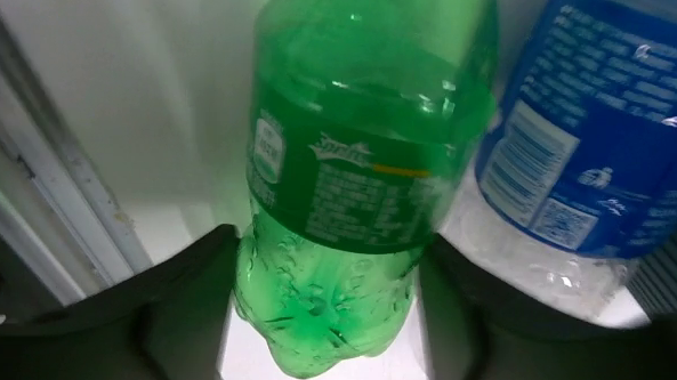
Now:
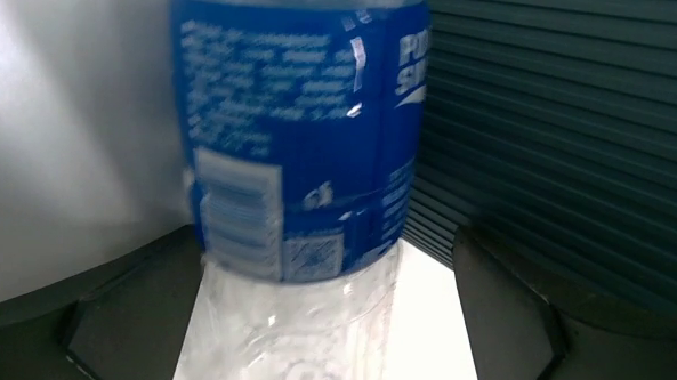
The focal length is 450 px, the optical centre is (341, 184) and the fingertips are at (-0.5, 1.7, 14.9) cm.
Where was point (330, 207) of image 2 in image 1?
[600, 190]
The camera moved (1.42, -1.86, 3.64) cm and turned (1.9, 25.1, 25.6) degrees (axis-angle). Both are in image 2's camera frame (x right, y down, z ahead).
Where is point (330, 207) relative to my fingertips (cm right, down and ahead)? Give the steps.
In image 1: (600, 190)
Lens distortion: small
With the camera's turn undone = (600, 190) rotated by (-1.9, -25.1, -25.6) degrees = (368, 145)
Shift in y = 145 - 207 = -62 px
Pixels from centre = 145 - 184 = -39 px
Depth = (focal length * move down - pixels from centre * move ahead) / shift = (450 * (-1.86) - (-39) * 3.64) / (-62) = (-837 - (-141.96)) / (-62) = -695.04 / (-62) = 11.2 cm
Right of the camera = (x - centre x) * depth / focal length = (330 - 341) * 11.2 / 450 = -0.3 cm
Down from the camera = (y - centre y) * depth / focal length = (207 - 184) * 11.2 / 450 = 0.6 cm
From the fingertips = (right, down, depth) - fingertips = (-0.3, 0.6, 11.2) - (-0.5, 1.7, 14.9) = (0.2, -1.1, -3.7) cm
Between the fingers? no
